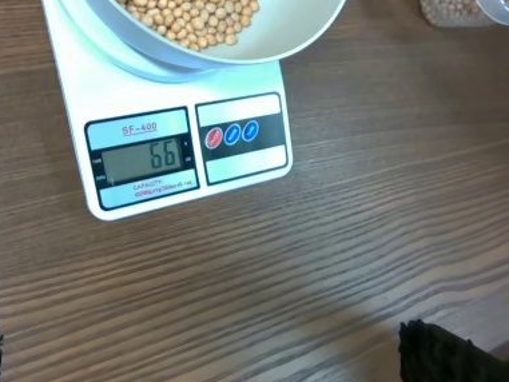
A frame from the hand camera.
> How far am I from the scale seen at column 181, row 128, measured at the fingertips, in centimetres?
20.1 cm
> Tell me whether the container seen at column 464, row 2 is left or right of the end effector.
right
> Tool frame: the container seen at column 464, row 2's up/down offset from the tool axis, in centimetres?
up: 5.4 cm
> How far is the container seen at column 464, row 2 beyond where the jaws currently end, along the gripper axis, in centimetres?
31.7 cm
